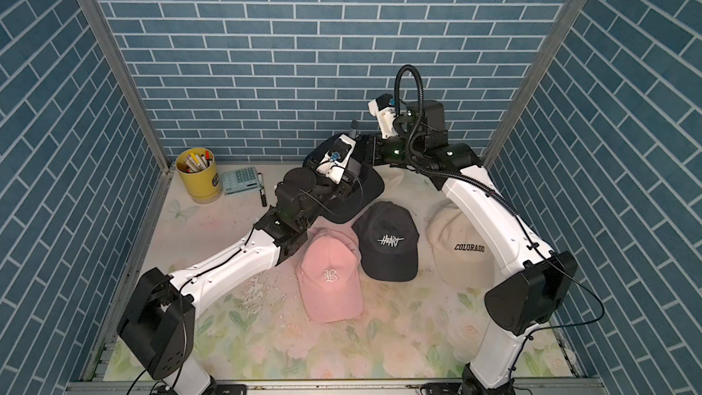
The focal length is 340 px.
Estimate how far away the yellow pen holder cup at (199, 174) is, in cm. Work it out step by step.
Actual span ~ 18.0 cm
Edge pixels: (199, 147), (199, 202)
Apparent span = 202 - 147 = 55 px
Distance = focal length * actual span / apparent span = 340 * 18.0 / 55 = 111.3 cm
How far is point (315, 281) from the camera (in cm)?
88.8
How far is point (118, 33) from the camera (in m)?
0.902
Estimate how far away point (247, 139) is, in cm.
119.9
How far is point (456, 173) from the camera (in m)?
0.558
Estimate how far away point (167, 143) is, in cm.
120.1
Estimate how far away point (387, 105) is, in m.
0.697
